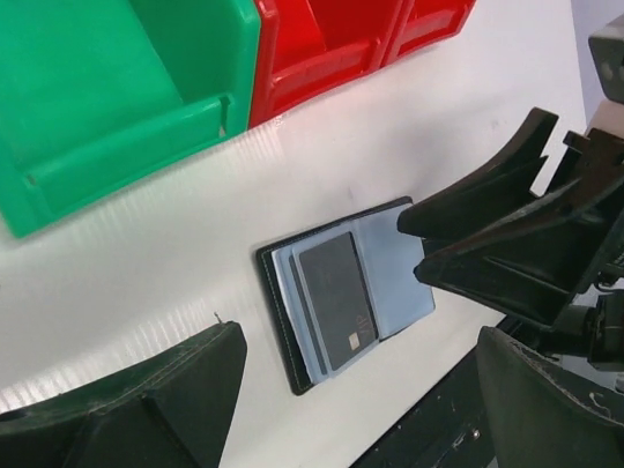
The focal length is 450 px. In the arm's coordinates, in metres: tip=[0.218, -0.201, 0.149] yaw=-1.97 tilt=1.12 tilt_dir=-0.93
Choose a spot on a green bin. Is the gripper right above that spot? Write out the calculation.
Green bin: at (118, 87)
Where the gripper would land: (180, 309)
Error right in the picture ≈ -0.034 m
Error up in the picture ≈ 0.112 m
Picture right, in the arm's axes = (cos(yaw), sin(yaw)) = (cos(-1.97), sin(-1.97)) = (-0.389, -0.921)
Picture up, in the arm's axes = (-sin(yaw), cos(yaw)) = (0.921, -0.389)
Move = error right × picture right + error up × picture up = -0.034 × (-0.389, -0.921) + 0.112 × (0.921, -0.389) = (0.116, -0.012) m
Target = tip + move = (0.218, -0.201) + (0.116, -0.012) = (0.334, -0.213) m
Length of the move = √(0.116² + (-0.012)²) = 0.117 m
Lined up (within 0.02 m)? 0.117 ≥ 0.02, so no
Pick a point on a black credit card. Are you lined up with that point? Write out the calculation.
Black credit card: at (331, 266)
Where the gripper would land: (180, 309)
Error right in the picture ≈ 0.099 m
Error up in the picture ≈ 0.026 m
Picture right, in the arm's axes = (cos(yaw), sin(yaw)) = (cos(-1.97), sin(-1.97)) = (-0.389, -0.921)
Picture up, in the arm's axes = (-sin(yaw), cos(yaw)) = (0.921, -0.389)
Move = error right × picture right + error up × picture up = 0.099 × (-0.389, -0.921) + 0.026 × (0.921, -0.389) = (-0.015, -0.101) m
Target = tip + move = (0.218, -0.201) + (-0.015, -0.101) = (0.203, -0.302) m
Length of the move = √((-0.015)² + (-0.101)²) = 0.102 m
Lined up (within 0.02 m)? 0.102 ≥ 0.02, so no
